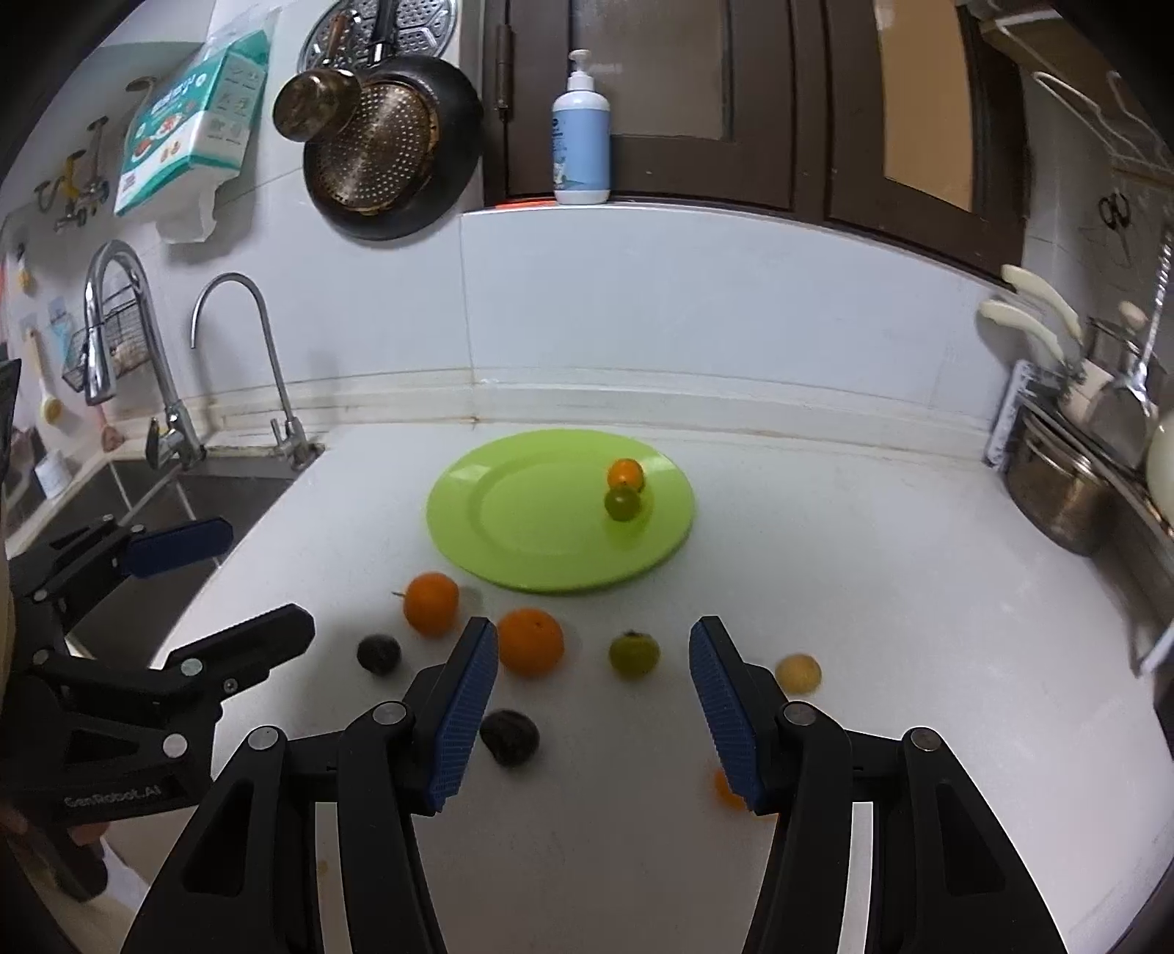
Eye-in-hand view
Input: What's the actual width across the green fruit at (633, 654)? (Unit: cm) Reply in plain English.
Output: The width across the green fruit at (633, 654) works out to 2.8 centimeters.
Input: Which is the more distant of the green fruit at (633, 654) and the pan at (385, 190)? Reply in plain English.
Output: Measured from the camera, the farther of the green fruit at (633, 654) and the pan at (385, 190) is the pan.
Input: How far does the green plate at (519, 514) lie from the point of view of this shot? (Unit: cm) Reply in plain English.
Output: Measured from the camera, the green plate at (519, 514) is 36.8 centimeters away.
